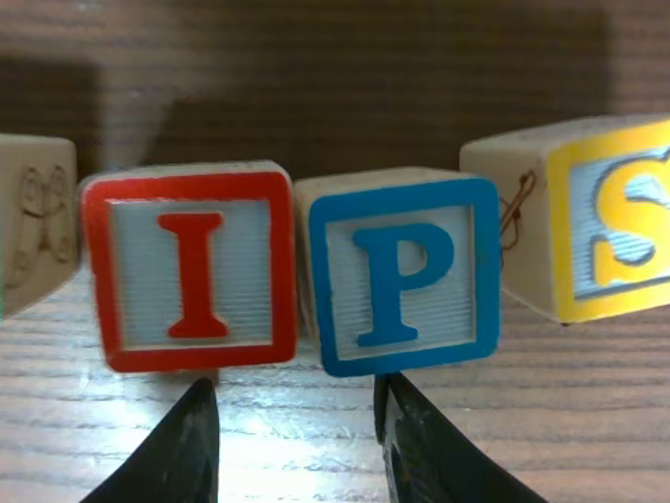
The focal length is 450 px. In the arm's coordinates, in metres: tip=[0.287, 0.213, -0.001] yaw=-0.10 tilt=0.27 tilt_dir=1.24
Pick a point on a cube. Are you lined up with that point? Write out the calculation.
Cube: at (616, 182)
Spot straight below the gripper: (283, 392)
Gap right in the picture ≈ 0.049 m
Gap up in the picture ≈ 0.049 m
Picture right, in the arm's axes = (cos(yaw), sin(yaw)) = (cos(-0.10), sin(-0.10)) = (0.995, -0.100)
Picture up, in the arm's axes = (-sin(yaw), cos(yaw)) = (0.100, 0.995)
Move = gap right × picture right + gap up × picture up = 0.049 × (0.995, -0.100) + 0.049 × (0.100, 0.995) = (0.054, 0.044) m
New position = tip + move = (0.287, 0.213) + (0.054, 0.044) = (0.341, 0.257) m
Distance to move = √(0.054² + 0.044²) = 0.070 m
Lined up (within 0.02 m)? 0.070 ≥ 0.02, so no
